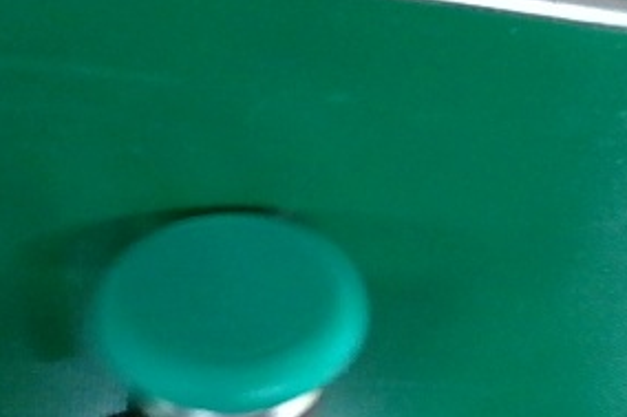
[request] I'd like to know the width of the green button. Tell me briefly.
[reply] The green button: about 0.042 m.
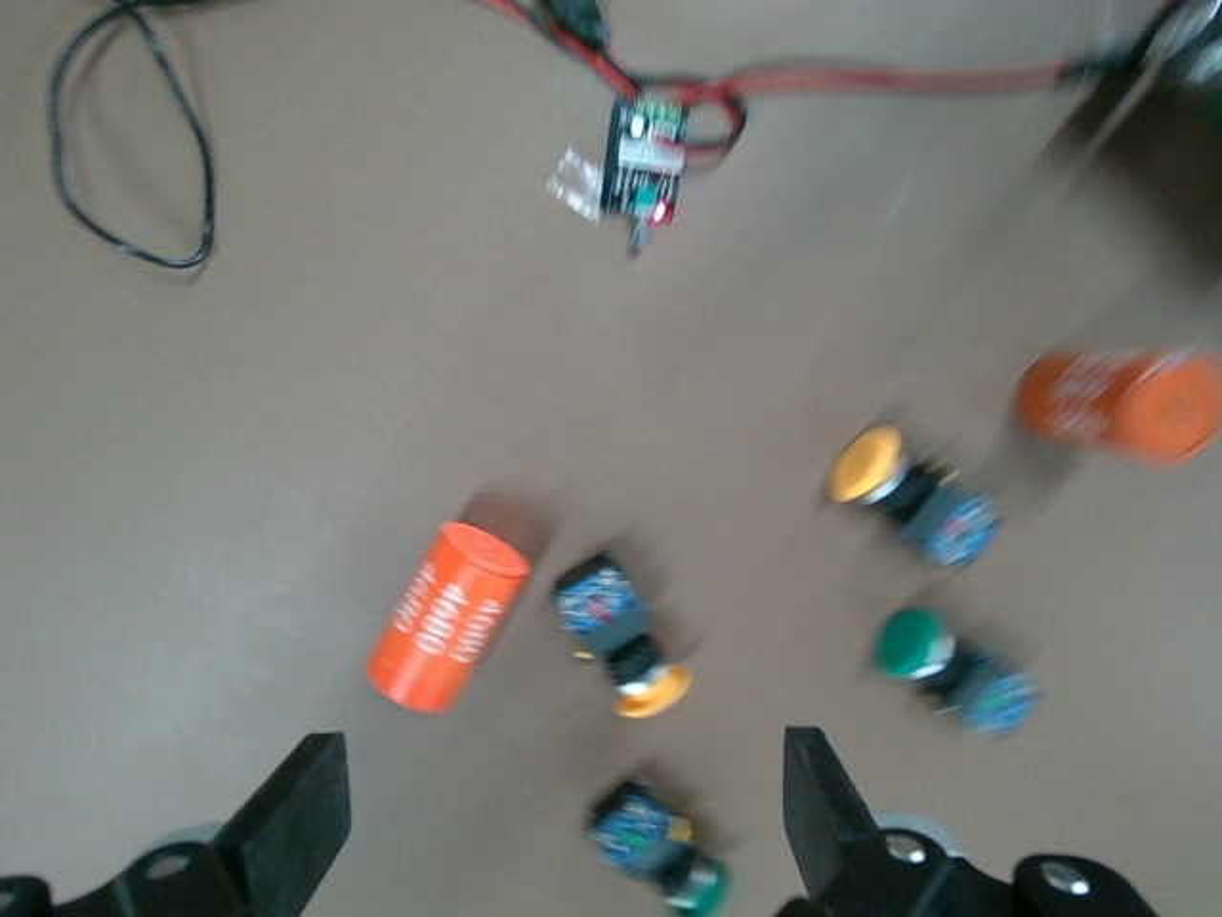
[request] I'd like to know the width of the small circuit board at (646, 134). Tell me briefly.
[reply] The small circuit board at (646, 134): about 0.036 m.
